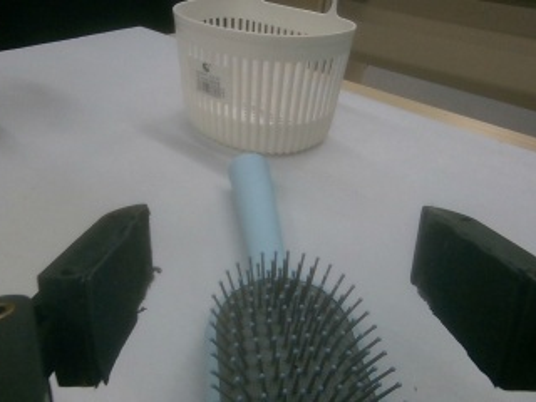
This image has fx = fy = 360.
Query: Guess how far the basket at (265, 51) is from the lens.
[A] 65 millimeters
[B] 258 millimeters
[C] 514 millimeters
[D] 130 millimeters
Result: [B]
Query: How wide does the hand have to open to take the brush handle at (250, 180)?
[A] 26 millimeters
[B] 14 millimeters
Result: [A]
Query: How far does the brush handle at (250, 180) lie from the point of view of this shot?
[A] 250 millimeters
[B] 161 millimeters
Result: [A]
